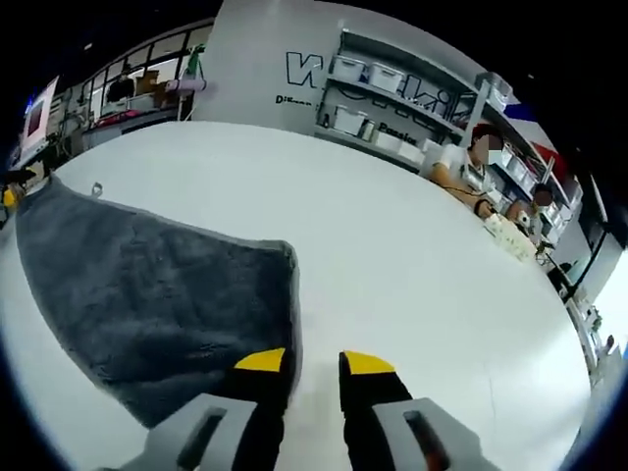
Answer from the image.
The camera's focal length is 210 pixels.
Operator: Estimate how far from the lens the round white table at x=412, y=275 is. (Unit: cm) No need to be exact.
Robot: 23 cm.
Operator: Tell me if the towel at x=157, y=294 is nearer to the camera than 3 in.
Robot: No.
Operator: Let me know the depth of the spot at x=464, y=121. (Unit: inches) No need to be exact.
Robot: 66 in.
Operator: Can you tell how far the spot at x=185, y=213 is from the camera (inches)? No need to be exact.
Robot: 8 in.
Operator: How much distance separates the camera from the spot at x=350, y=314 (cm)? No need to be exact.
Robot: 16 cm.
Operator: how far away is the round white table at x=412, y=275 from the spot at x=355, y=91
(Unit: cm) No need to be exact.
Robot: 247 cm.
